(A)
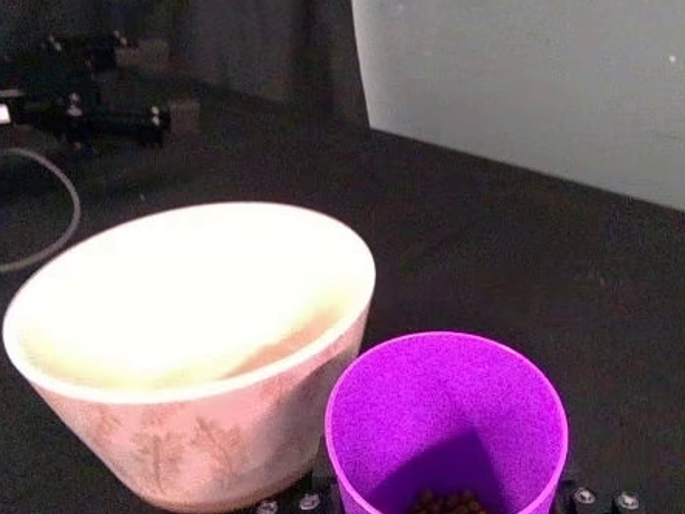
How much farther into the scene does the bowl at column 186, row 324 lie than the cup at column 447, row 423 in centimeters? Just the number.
13.5
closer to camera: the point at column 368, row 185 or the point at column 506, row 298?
point at column 506, row 298
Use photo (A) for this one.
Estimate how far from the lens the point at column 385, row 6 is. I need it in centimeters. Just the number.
90.9
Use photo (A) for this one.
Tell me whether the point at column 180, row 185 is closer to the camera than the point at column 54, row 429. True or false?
false
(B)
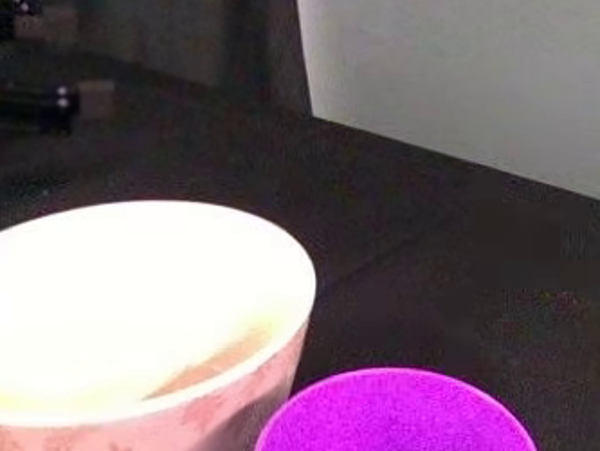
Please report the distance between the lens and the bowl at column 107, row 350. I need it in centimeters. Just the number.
30.1
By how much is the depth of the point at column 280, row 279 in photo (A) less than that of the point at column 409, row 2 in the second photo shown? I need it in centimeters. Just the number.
56.8
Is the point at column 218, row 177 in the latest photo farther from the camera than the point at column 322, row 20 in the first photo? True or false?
false
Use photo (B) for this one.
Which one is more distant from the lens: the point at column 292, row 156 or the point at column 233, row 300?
point at column 292, row 156
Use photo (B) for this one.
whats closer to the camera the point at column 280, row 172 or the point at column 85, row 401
point at column 85, row 401
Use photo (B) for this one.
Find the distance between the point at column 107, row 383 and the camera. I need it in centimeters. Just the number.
29.5
